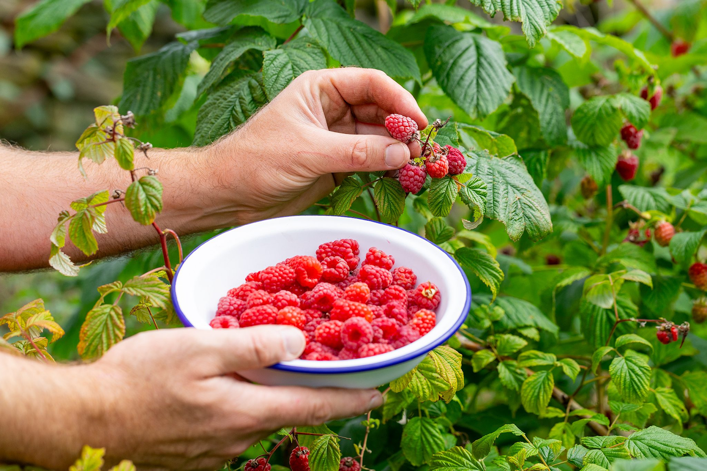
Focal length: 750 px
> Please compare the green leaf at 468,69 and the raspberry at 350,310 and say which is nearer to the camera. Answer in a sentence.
Comparing the green leaf at 468,69 with the raspberry at 350,310, the nearer to the camera is the raspberry.
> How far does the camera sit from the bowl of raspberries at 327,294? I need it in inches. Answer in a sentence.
The depth of the bowl of raspberries at 327,294 is 18.0 inches.
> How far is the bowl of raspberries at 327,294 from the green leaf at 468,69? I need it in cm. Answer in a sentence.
The distance from the bowl of raspberries at 327,294 to the green leaf at 468,69 is 24.0 centimetres.
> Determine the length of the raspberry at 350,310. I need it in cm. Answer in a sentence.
Lengthwise, the raspberry at 350,310 comes in at around 2.4 centimetres.
